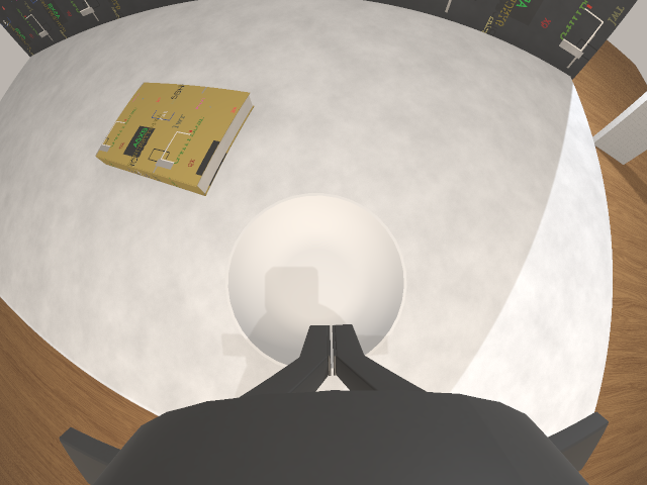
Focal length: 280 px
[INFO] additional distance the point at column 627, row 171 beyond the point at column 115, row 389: 98.6 cm
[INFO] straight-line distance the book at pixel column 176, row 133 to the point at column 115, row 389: 35.5 cm
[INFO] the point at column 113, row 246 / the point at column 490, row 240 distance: 50.1 cm
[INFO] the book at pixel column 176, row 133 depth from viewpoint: 31.7 cm
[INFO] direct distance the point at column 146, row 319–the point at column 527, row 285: 48.6 cm
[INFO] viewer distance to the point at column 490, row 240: 30.8 cm
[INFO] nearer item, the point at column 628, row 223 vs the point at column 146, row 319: the point at column 146, row 319
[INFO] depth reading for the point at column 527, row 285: 29.3 cm
